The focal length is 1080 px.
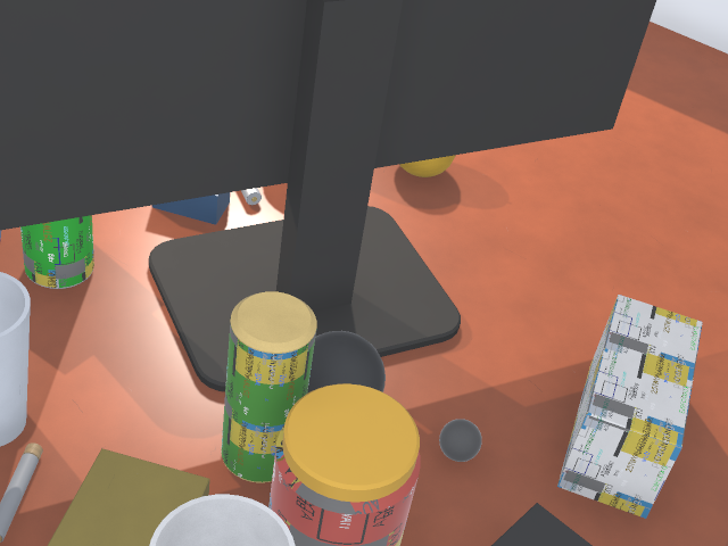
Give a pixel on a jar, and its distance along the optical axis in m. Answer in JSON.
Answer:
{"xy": [346, 468], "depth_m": 0.617}

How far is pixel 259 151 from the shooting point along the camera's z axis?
0.754 meters

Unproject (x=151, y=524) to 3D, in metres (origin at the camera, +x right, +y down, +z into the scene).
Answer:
(-0.130, 0.154, 0.661)

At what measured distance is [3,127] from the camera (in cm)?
65.7

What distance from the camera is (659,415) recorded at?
717 millimetres

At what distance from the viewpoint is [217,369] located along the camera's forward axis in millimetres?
790

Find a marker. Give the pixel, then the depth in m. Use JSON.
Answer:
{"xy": [13, 495], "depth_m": 0.685}

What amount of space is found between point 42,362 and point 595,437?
0.396 m

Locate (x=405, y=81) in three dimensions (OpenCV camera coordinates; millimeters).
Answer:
(30, -136, 768)

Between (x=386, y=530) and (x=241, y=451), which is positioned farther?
(x=241, y=451)

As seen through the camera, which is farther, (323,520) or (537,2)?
(537,2)

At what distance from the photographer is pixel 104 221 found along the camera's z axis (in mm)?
912

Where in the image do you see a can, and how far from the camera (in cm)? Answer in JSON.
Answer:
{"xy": [264, 378], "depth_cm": 65.8}

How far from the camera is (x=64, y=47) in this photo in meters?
0.638

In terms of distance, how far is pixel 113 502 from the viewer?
670 mm

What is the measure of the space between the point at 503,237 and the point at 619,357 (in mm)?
238

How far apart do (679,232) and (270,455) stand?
492mm

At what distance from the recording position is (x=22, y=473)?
2.291 ft

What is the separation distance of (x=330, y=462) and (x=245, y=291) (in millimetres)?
265
